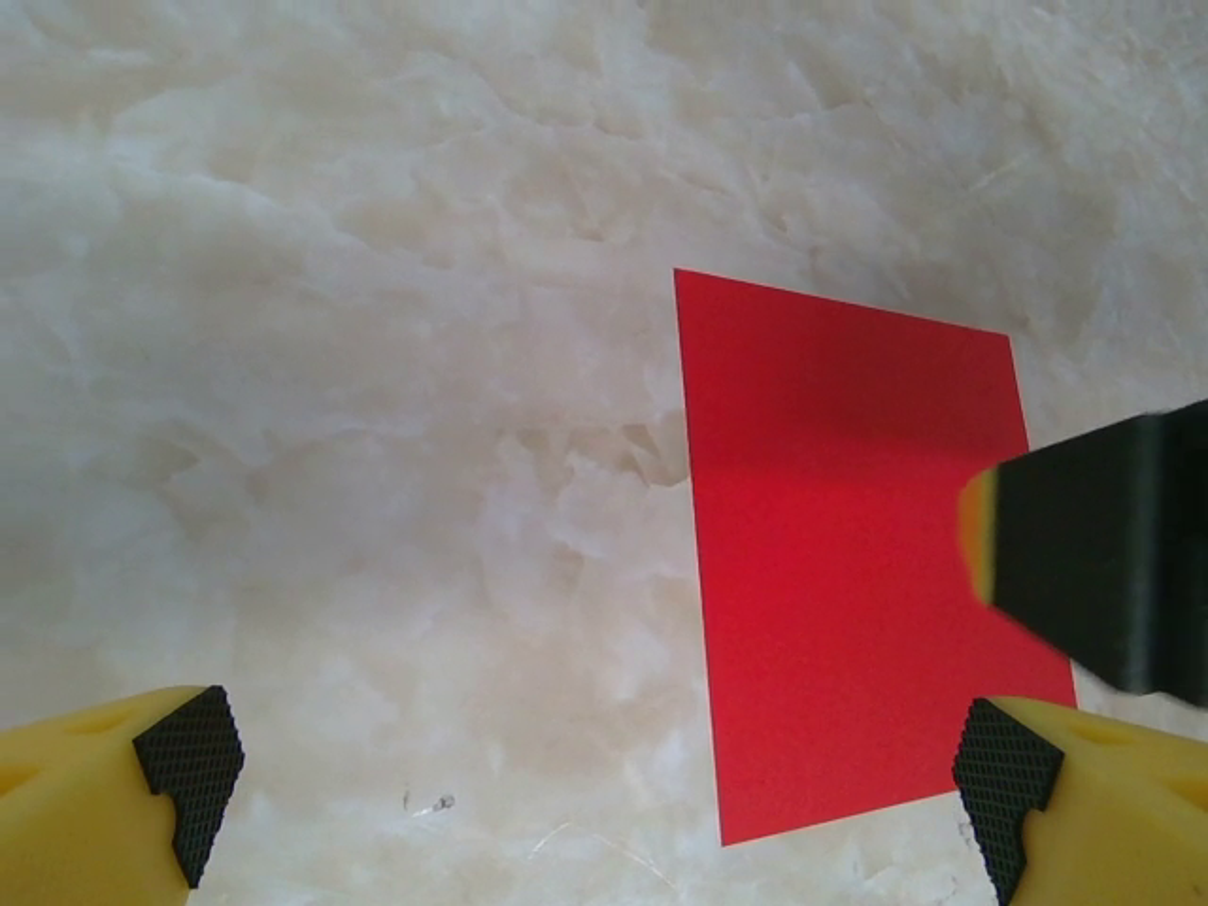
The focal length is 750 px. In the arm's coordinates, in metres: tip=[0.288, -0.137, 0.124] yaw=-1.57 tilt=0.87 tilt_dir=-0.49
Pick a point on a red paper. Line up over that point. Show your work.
Red paper: pixel (840, 419)
Going straight down, the gripper lands at: (383, 701)
Error right in the picture ≈ 0.164 m
Error up in the picture ≈ 0.102 m
Picture right, in the arm's axes = (cos(yaw), sin(yaw)) = (cos(-1.57), sin(-1.57)) = (0.001, -1.000)
Picture up, in the arm's axes = (-sin(yaw), cos(yaw)) = (1.000, 0.001)
Move = error right * picture right + error up * picture up = 0.164 * (0.001, -1.000) + 0.102 * (1.000, 0.001) = (0.102, -0.164) m
New position = tip + move = (0.288, -0.137) + (0.102, -0.164) = (0.390, -0.301) m
Distance to move = sqrt(0.102^2 + (-0.164)^2) = 0.193 m
Lined up to begin with (within 0.02 m)? 0.193 >= 0.02, so no
